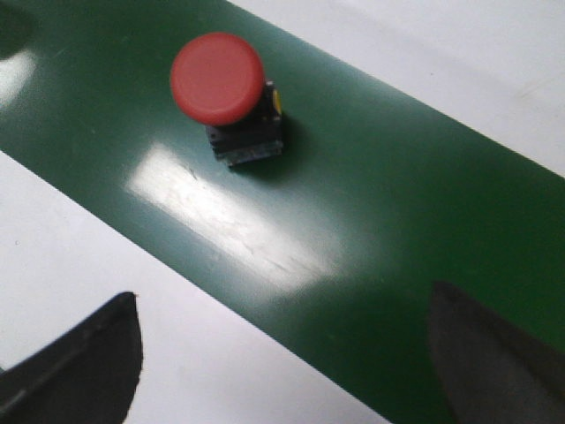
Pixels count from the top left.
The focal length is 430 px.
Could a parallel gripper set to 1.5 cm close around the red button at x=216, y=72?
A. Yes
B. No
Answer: B.
